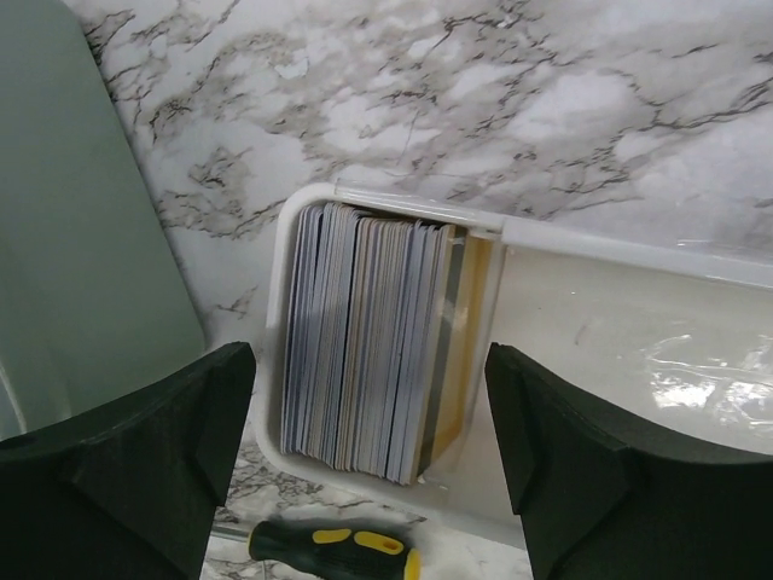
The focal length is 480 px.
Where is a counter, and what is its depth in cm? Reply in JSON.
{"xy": [544, 109], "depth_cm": 17.9}
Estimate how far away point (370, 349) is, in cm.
14.8
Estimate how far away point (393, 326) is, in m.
0.145
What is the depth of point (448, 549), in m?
0.216
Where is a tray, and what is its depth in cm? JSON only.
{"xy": [628, 248], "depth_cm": 12.0}
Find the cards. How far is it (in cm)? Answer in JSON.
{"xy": [362, 344], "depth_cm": 14.8}
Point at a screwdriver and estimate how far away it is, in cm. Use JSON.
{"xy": [332, 550], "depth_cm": 21.1}
